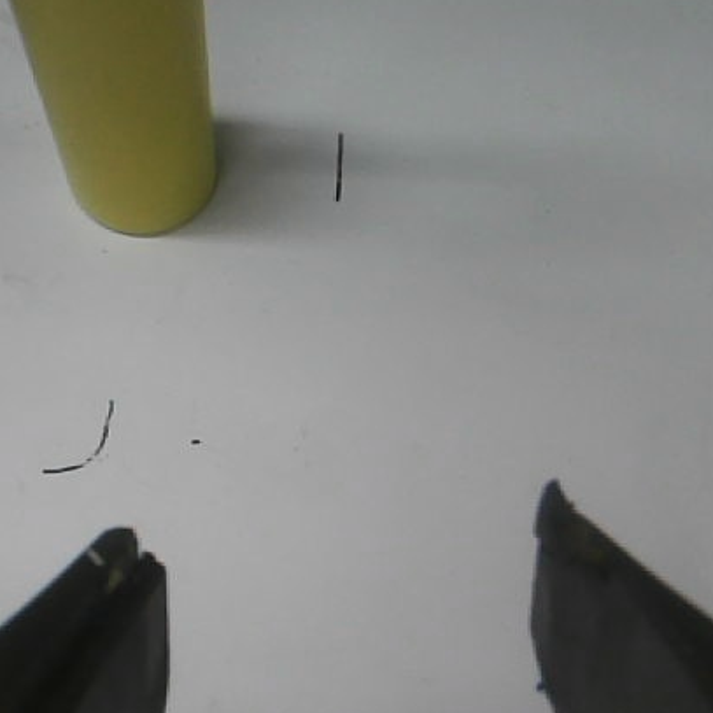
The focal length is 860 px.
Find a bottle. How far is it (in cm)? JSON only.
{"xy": [109, 18], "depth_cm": 26.5}
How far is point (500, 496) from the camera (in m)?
0.330
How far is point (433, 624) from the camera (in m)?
0.307
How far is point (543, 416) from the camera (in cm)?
34.7
